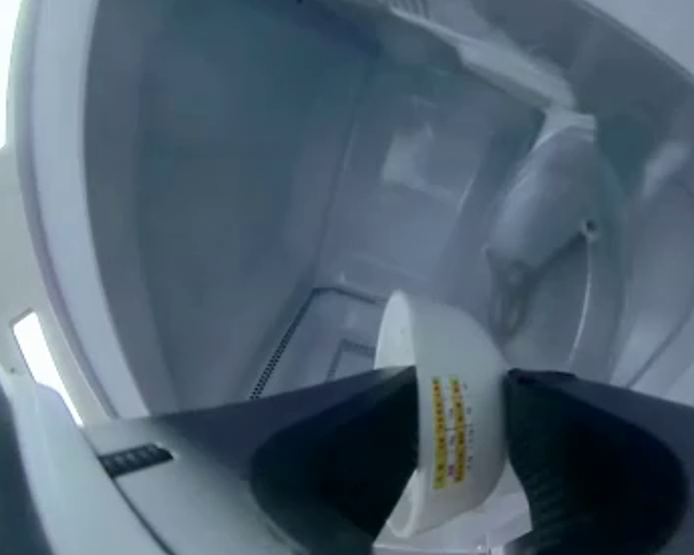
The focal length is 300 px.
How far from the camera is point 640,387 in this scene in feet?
0.25

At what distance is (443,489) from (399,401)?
0.126 ft

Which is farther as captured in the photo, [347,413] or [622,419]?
[347,413]

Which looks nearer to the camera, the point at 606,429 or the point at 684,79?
the point at 684,79

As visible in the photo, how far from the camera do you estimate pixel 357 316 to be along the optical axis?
380 mm

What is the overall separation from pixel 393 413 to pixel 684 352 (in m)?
0.10

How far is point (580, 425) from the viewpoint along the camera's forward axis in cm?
5.9

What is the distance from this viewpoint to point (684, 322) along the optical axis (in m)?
0.06

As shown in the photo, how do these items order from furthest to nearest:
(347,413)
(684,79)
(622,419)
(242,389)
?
(242,389) → (347,413) → (622,419) → (684,79)

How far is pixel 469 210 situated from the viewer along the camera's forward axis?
30.7cm

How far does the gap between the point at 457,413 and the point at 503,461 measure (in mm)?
30

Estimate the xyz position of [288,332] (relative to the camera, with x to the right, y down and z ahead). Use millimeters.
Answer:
(-59, 55, 324)

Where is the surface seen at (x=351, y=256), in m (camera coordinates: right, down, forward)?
(0.004, -0.025, 0.381)

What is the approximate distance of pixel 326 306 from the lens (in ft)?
1.24

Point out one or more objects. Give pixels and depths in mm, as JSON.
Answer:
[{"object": "bowl", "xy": [445, 457], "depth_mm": 92}]

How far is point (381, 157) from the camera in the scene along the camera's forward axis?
313 mm

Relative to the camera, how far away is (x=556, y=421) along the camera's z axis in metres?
0.07

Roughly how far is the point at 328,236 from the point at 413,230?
0.10m
